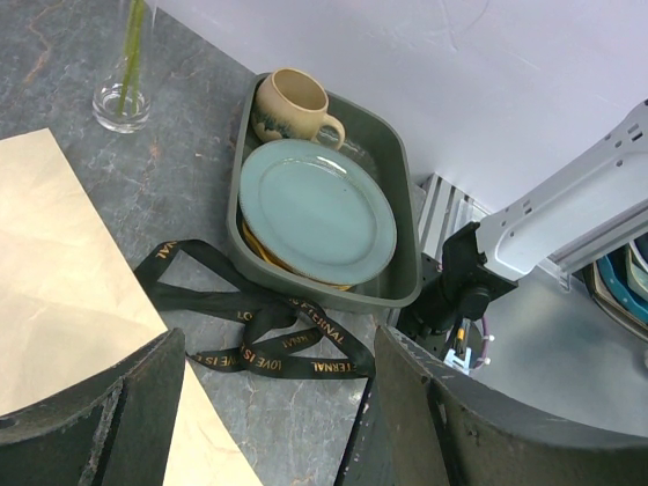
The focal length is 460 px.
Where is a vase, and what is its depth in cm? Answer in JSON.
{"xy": [122, 95], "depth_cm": 54.0}
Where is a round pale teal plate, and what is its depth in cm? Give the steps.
Pixel: (313, 205)
Opposite edges: (249, 158), (385, 264)
Size in pixels = sqrt((385 - 249)**2 + (264 - 158)**2) = 172 px
Actual size ~ 21.5 cm
Distance = focal length * actual size / size in pixels = 460 * 21.5 / 172 = 57.5 cm
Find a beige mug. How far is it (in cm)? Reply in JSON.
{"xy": [292, 103], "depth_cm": 58.4}
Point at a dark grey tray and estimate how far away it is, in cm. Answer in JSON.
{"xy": [374, 145], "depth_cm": 72.5}
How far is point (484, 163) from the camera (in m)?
0.770
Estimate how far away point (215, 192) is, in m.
0.581
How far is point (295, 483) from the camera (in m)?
0.438
